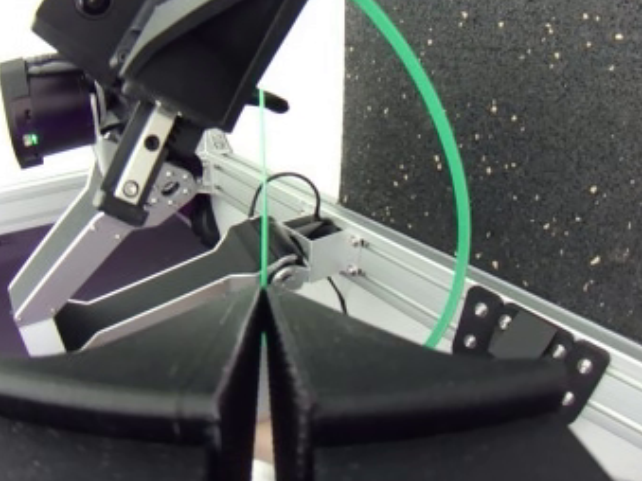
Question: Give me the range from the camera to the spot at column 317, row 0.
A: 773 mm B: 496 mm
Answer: B

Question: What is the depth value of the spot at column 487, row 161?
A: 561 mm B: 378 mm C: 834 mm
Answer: B

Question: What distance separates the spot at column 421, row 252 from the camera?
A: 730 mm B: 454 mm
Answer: B

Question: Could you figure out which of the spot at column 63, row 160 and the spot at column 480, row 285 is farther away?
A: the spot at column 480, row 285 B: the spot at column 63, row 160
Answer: B

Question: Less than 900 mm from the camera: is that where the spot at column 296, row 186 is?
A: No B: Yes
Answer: B

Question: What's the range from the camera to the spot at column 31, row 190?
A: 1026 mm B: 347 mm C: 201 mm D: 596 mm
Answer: D

